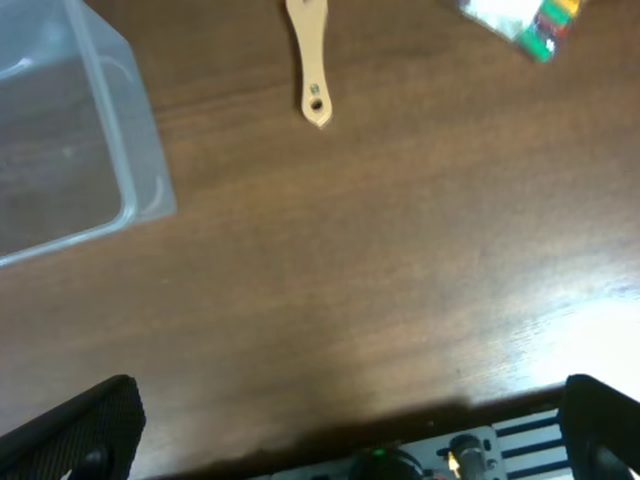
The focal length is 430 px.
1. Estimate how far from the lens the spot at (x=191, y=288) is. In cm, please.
40.5 cm
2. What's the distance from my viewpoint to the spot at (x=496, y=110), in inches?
14.4 in
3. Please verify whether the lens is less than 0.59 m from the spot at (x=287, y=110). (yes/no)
Yes
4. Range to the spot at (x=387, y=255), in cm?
38.4 cm
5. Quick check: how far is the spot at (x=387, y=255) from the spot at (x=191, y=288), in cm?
18.2 cm
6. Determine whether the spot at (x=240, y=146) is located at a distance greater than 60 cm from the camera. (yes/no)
No
